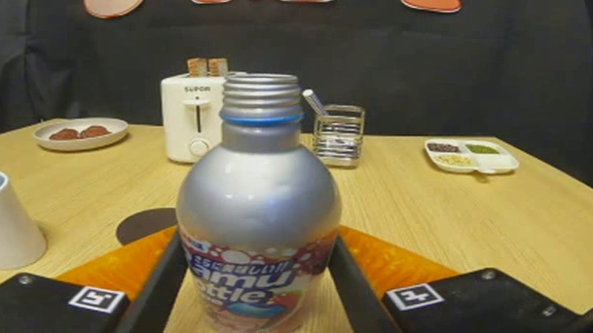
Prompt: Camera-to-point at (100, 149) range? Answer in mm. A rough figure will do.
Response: approximately 537 millimetres

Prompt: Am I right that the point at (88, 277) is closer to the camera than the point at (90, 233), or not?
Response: yes

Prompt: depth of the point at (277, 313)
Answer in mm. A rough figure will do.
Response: approximately 136 millimetres

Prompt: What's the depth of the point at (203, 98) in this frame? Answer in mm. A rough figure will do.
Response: approximately 447 millimetres

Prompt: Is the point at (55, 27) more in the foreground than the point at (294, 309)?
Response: no

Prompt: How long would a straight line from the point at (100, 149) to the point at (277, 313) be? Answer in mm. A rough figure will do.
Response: approximately 557 millimetres

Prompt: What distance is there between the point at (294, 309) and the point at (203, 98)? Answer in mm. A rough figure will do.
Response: approximately 388 millimetres

